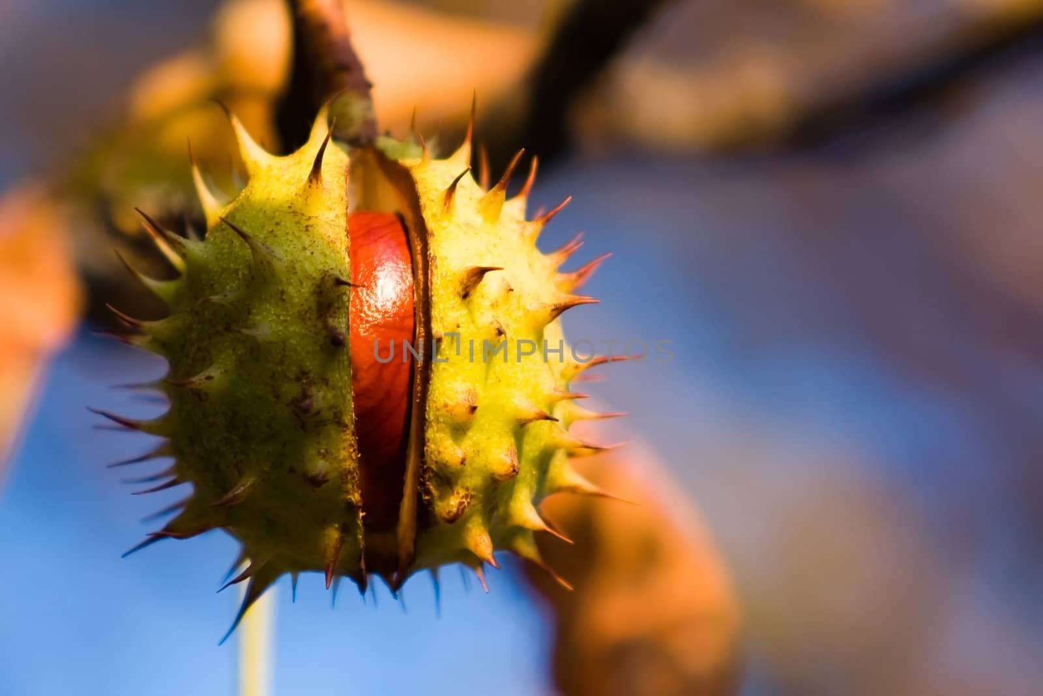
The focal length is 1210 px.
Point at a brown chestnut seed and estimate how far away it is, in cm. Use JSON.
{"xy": [375, 375], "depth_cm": 12.6}
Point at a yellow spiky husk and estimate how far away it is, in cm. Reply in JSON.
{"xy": [302, 367], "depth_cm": 12.1}
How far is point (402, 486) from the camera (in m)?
0.129
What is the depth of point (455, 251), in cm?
12.7
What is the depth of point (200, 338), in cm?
12.5
